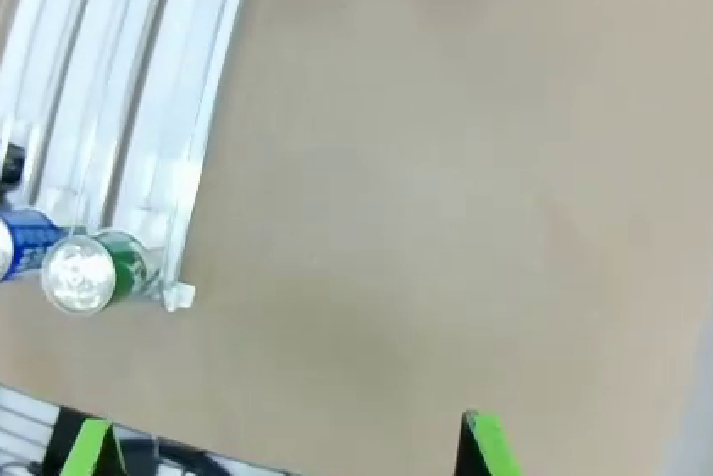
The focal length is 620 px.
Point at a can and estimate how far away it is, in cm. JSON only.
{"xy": [97, 271], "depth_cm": 37.6}
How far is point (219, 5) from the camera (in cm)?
49.9
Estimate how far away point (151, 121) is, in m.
0.506
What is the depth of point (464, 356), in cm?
50.6
